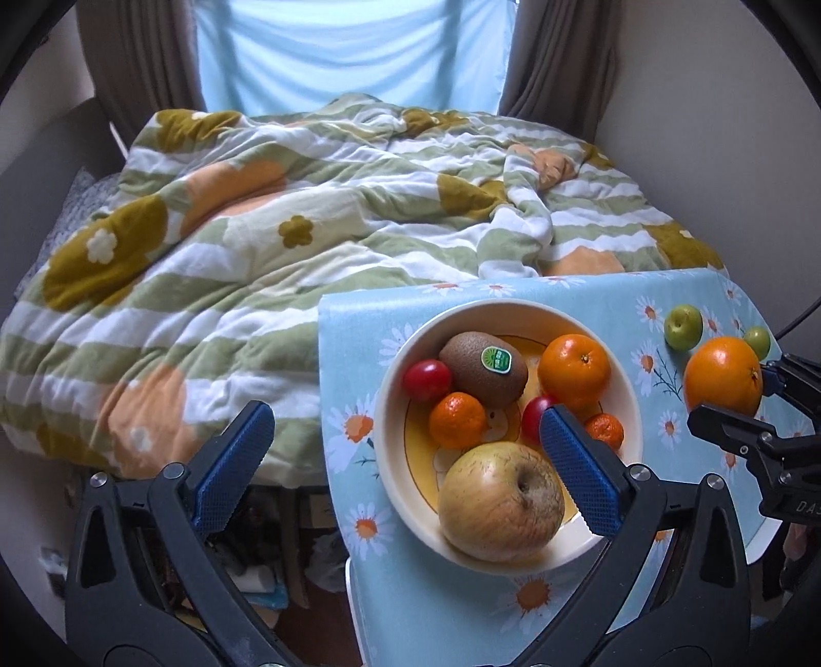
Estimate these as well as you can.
Which lies at the greater depth: the apple or the kiwi?
kiwi
What width must the gripper clear to close on the red tomato (millimetres)? Leave out the unit.
32
Camera-wise, the red tomato or the tabletop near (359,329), which is closer?
red tomato
How far does the camera sit from the bowl (millimetres)? Leave out the unit.
241
